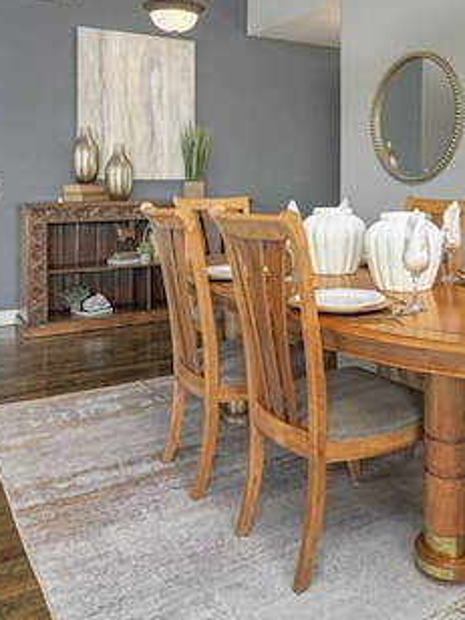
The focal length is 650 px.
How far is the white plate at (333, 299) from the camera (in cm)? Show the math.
Edges: (288, 301), (390, 301)
True span ≈ 29.8 cm
Span in the image = 390 - 288 = 102 px
Depth = focal length × true span / span in the image = 650 × 29.8 / 102 = 189.9 cm
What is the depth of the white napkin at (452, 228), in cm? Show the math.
Edges: (453, 201), (454, 250)
True span ≈ 17.4 cm
Span in the image = √((454 - 453)² + (250 - 201)²) = 49 px
Depth = focal length × true span / span in the image = 650 × 17.4 / 49 = 230.8 cm
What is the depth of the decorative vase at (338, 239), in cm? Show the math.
Edges: (334, 206), (334, 276)
True span ≈ 27.1 cm
Span in the image = 276 - 206 = 70 px
Depth = focal length × true span / span in the image = 650 × 27.1 / 70 = 251.6 cm
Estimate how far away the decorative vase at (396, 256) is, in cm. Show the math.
Edges: (404, 211), (404, 294)
True span ≈ 27.7 cm
Span in the image = 294 - 211 = 83 px
Depth = focal length × true span / span in the image = 650 × 27.7 / 83 = 216.9 cm
